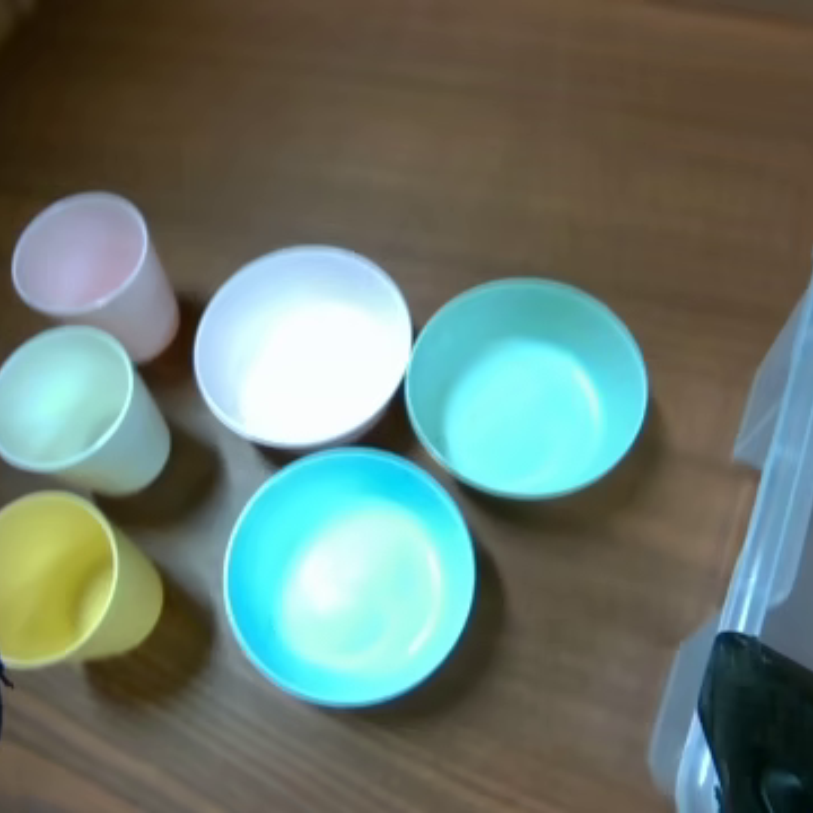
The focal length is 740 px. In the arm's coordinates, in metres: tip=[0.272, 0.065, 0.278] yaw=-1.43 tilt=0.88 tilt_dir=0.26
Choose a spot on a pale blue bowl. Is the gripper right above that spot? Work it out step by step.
Pale blue bowl: pixel (527, 394)
Where the gripper would land: (436, 711)
Error right in the picture ≈ 0.057 m
Error up in the picture ≈ 0.167 m
Picture right, in the arm's axes = (cos(yaw), sin(yaw)) = (cos(-1.43), sin(-1.43)) = (0.140, -0.990)
Picture up, in the arm's axes = (-sin(yaw), cos(yaw)) = (0.990, 0.140)
Move = error right × picture right + error up × picture up = 0.057 × (0.140, -0.990) + 0.167 × (0.990, 0.140) = (0.173, -0.033) m
Target = tip + move = (0.272, 0.065) + (0.173, -0.033) = (0.445, 0.032) m
Distance to move = √(0.173² + (-0.033)²) = 0.176 m
Lined up (within 0.02 m)? 0.176 ≥ 0.02, so no
